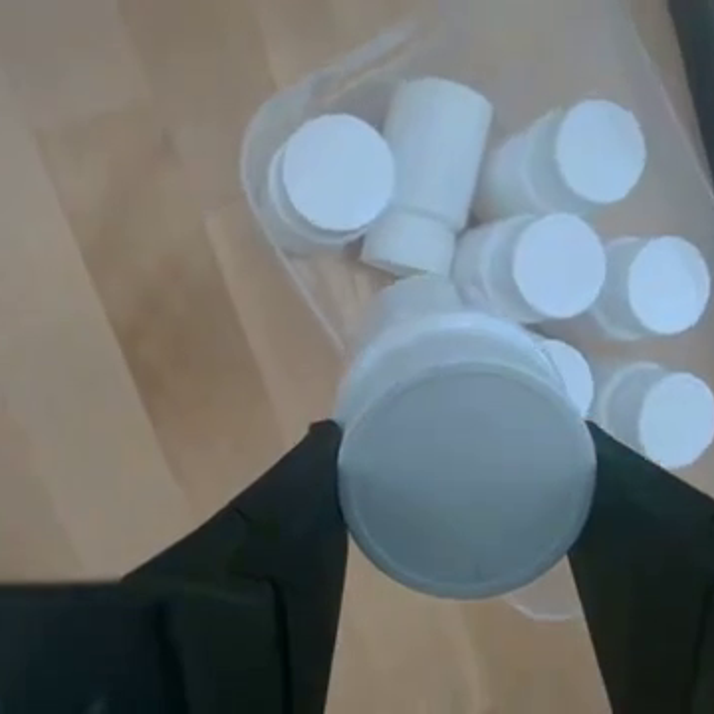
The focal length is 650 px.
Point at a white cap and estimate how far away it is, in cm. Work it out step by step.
Location: (601, 151)
Opposite edges: (577, 195), (621, 108)
Span in pixels = √((621 − 577)² + (195 − 108)²) = 97 px
Real span ≈ 3.5 cm
Depth = focal length × real span ÷ span in pixels = 650 × 3.5 ÷ 97 = 23.5 cm
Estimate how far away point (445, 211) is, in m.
0.244
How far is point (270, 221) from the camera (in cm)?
22.7
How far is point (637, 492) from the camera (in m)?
0.078
